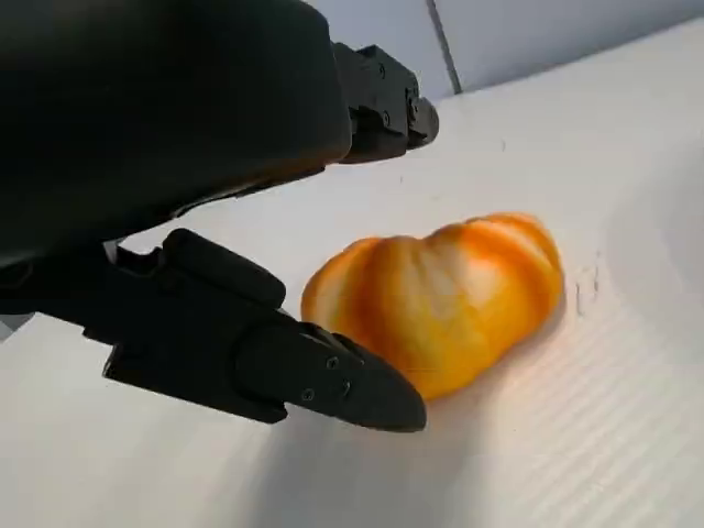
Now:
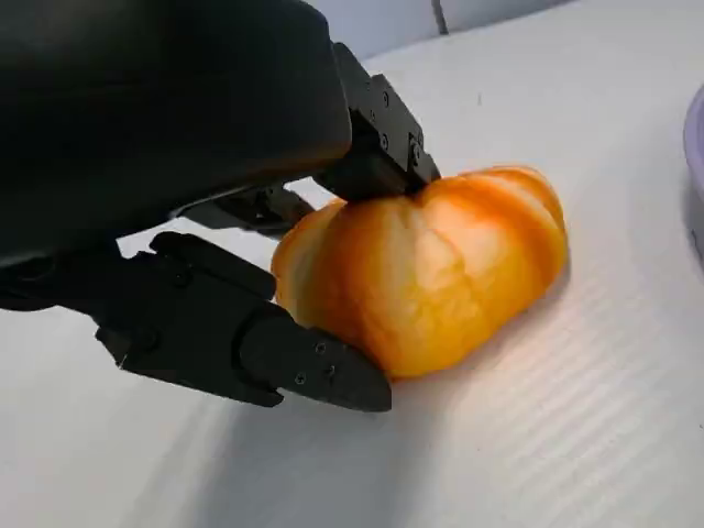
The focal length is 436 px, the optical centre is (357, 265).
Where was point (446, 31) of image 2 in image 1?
[461, 90]
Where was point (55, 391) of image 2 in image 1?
[125, 420]
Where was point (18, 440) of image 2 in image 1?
[95, 466]
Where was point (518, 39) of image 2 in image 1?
[532, 91]
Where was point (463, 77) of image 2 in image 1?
[486, 125]
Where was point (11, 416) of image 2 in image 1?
[84, 445]
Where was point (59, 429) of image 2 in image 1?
[137, 453]
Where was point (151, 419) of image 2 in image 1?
[232, 437]
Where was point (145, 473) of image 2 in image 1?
[237, 484]
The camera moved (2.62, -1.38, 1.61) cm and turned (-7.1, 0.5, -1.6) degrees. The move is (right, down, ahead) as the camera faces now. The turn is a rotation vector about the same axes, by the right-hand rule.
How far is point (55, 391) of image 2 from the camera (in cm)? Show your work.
Match in image 1: (125, 420)
Lens distortion: small
With the camera's turn undone = (125, 420) rotated by (7.1, -0.5, 1.6) degrees = (125, 356)
Parallax in x = 125 - 55 = 70 px
Pixels from centre = 125 - 357 = -232 px
Depth = (focal length * move right - pixels from centre * move ahead) / parallax = (436 * 2.62 - (-232) * 1.61) / 70 = (1142.32 - (-373.52)) / 70 = 1515.84 / 70 = 21.7 cm
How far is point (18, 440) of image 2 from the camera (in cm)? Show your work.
Match in image 1: (95, 466)
Lens distortion: small
With the camera's turn undone = (95, 466) rotated by (7.1, -0.5, 1.6) degrees = (98, 398)
Parallax in x = 98 - 18 = 80 px
Pixels from centre = 98 - 357 = -259 px
Depth = (focal length * move right - pixels from centre * move ahead) / parallax = (436 * 2.62 - (-259) * 1.61) / 80 = (1142.32 - (-416.99)) / 80 = 1559.31 / 80 = 19.5 cm
